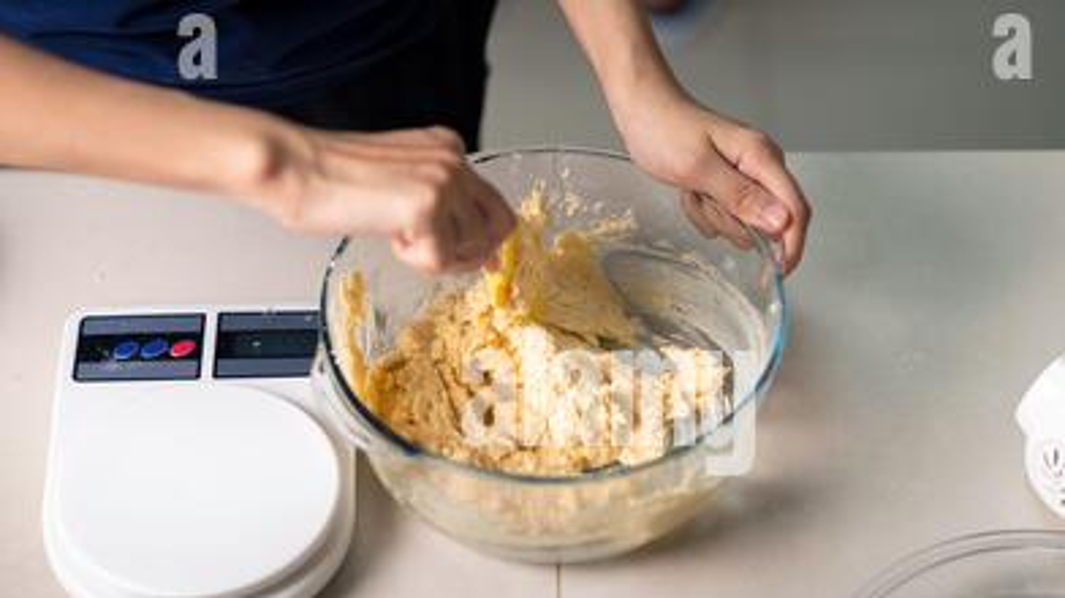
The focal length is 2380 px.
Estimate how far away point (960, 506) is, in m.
1.299
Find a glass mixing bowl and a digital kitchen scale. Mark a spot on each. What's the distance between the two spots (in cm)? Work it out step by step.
Glass mixing bowl: pixel (650, 286), depth: about 138.3 cm
Digital kitchen scale: pixel (194, 471), depth: about 126.7 cm
Difference in the image plane: about 26.6 cm
Depth difference = 138.3 - 126.7 = 11.6 cm
Distance = sqrt(difference in the image plane^2 + depth difference^2) = sqrt(26.6^2 + 11.6^2) = 29.0 cm
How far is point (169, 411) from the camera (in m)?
1.290
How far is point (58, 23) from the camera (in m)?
1.433
